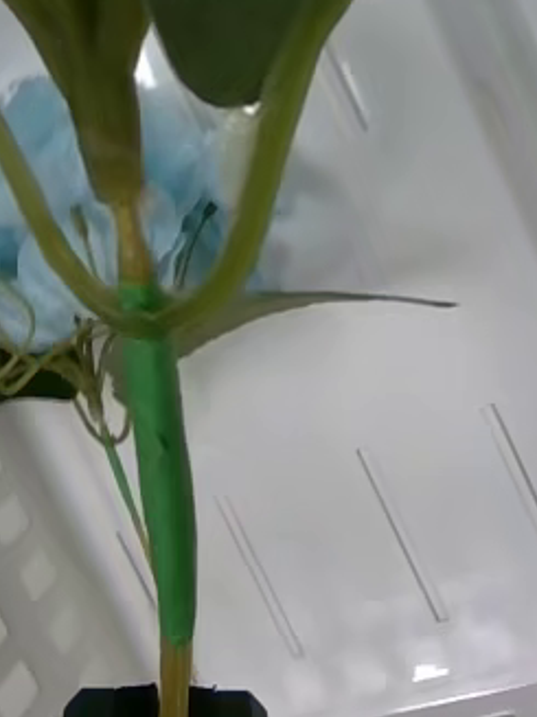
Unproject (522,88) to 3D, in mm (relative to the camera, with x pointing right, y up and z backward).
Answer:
(81, 87, -280)

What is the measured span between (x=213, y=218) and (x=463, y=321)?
9.3 cm

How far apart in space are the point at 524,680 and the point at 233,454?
0.135 meters

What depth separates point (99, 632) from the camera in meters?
0.362

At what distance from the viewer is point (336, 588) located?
0.343 metres

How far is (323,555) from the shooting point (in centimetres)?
34.0

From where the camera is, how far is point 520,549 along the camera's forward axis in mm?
325

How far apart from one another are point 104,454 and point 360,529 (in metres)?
0.104

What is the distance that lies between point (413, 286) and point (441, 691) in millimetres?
158

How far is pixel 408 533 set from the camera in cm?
33.1

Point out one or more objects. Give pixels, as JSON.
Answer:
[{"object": "blue hydrangea stem", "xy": [156, 505]}]

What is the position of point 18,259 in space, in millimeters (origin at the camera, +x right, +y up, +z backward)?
(-77, 30, -258)

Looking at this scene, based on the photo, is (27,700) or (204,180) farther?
(27,700)

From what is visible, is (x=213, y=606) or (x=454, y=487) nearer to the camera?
(x=454, y=487)

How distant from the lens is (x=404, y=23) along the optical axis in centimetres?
28.0

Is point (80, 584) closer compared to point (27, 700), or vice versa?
point (27, 700)

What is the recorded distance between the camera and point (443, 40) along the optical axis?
279 mm

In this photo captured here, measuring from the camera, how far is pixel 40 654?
0.330 metres
